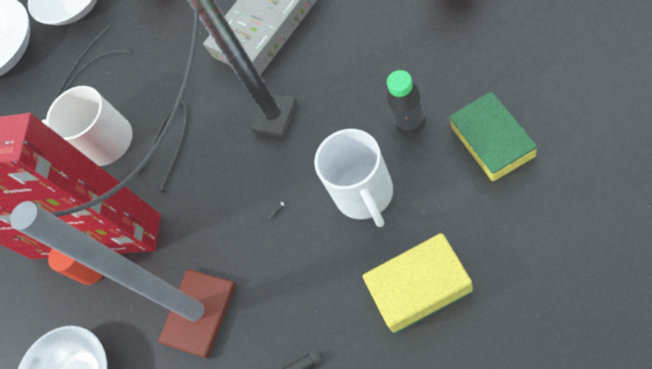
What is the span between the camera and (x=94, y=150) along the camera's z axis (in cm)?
95.6

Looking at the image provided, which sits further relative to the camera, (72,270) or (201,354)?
(72,270)

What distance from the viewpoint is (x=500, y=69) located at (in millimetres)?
890

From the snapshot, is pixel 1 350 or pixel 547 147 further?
pixel 1 350

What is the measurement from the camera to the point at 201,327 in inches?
32.54

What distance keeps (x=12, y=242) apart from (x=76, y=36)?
41.8cm

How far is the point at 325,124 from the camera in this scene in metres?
0.925

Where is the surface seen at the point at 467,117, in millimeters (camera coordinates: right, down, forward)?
(184, -88, 841)

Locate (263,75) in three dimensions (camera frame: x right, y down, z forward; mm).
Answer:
(-96, -167, 990)

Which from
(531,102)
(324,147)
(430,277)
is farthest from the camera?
(531,102)

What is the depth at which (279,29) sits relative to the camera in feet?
3.213

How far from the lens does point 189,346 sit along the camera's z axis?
819mm

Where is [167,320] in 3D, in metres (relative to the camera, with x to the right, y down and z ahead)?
(-0.207, 0.177, 0.842)

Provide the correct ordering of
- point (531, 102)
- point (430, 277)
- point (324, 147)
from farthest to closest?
point (531, 102) > point (324, 147) > point (430, 277)

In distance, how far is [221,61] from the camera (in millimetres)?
1023

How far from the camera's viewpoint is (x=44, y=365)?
862 millimetres

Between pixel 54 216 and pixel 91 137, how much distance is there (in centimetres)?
38.9

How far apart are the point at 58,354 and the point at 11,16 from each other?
25.48 inches

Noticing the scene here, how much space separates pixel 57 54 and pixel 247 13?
37.0 cm

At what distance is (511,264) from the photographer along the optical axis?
2.540ft

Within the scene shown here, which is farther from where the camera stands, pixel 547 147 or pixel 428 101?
pixel 428 101

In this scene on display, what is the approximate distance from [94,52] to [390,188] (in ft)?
1.957

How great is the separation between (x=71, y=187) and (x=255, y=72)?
0.271 metres
